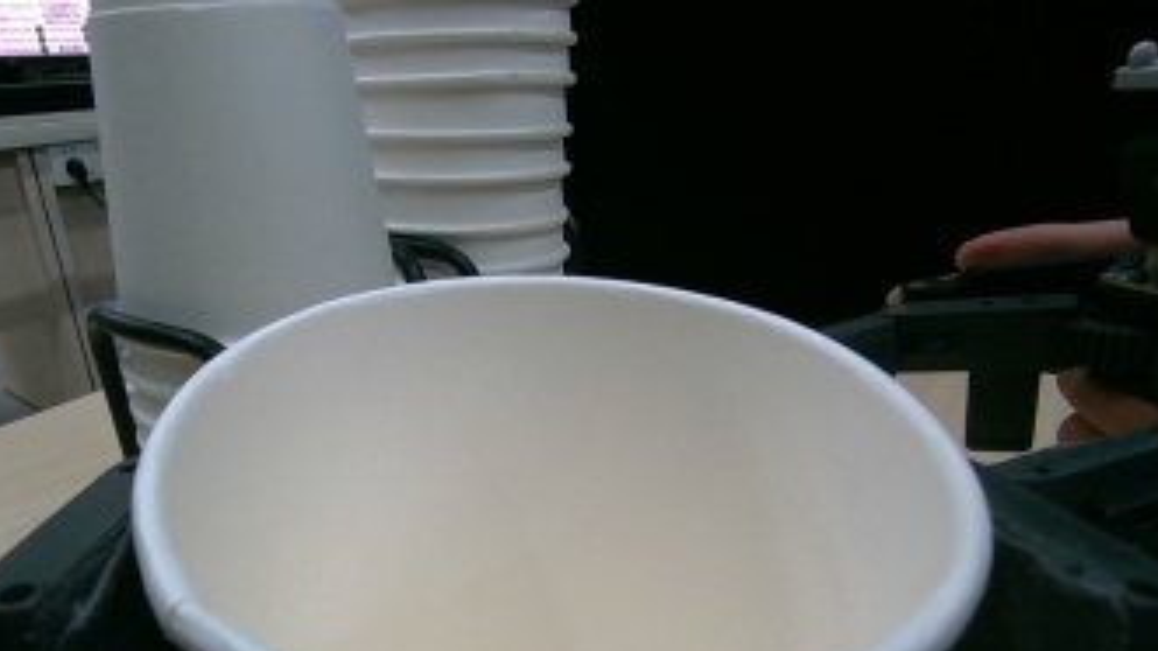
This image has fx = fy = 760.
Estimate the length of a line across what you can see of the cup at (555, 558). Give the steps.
Physical size ≈ 7.0 cm
Edge pixels: (141, 558), (988, 558)
Apparent size = 988 - 141 = 847 px
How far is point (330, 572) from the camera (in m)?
0.100
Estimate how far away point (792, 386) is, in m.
0.088
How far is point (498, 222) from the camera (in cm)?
26.5
